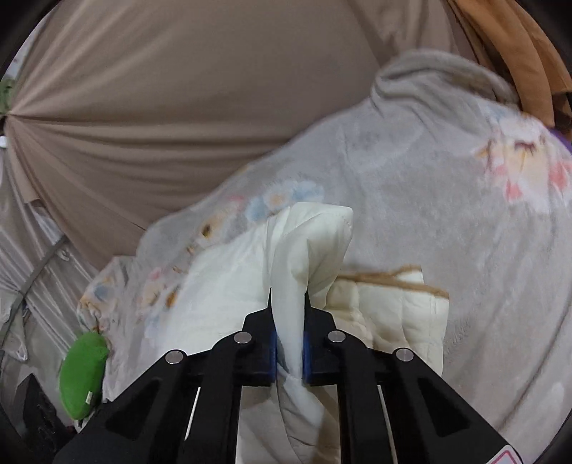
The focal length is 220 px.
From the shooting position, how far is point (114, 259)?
2.495 feet

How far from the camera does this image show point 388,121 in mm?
347

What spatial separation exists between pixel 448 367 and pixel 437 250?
0.118 metres

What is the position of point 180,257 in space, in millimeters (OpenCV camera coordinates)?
(-289, 45, 555)

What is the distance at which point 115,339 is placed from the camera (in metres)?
0.502

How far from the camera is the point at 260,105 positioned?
0.454 metres

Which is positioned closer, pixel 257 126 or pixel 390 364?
pixel 390 364

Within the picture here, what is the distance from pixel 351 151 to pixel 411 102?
166 millimetres

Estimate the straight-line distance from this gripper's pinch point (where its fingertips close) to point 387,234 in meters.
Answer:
0.163

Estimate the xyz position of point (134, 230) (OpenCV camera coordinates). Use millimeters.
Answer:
(-603, -42, 731)

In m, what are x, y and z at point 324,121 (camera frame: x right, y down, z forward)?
(0.092, -0.296, 0.489)

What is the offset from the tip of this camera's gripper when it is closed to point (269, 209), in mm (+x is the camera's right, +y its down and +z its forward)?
(-35, -96, 286)

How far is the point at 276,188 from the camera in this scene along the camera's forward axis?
1.430ft

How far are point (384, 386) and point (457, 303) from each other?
0.440ft

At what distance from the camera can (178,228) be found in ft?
2.136

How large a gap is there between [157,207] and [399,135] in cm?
73.4

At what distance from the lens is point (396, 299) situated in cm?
11.8

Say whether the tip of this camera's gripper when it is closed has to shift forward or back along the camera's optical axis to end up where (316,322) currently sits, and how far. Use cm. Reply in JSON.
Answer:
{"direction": "back", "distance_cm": 4.0}

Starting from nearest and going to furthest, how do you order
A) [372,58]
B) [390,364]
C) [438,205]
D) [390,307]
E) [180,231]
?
[390,364] → [390,307] → [438,205] → [372,58] → [180,231]

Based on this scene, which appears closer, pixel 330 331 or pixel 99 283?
pixel 330 331

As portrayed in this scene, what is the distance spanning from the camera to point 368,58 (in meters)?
0.363

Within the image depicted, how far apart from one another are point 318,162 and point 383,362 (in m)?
0.399

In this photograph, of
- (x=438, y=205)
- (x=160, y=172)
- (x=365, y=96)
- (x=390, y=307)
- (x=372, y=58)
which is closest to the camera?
(x=390, y=307)

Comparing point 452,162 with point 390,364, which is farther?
point 452,162

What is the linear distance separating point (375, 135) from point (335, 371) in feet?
1.333

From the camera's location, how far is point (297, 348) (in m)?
0.084

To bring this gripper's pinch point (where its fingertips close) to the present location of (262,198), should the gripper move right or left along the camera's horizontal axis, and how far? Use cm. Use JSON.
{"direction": "left", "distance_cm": 4.9}
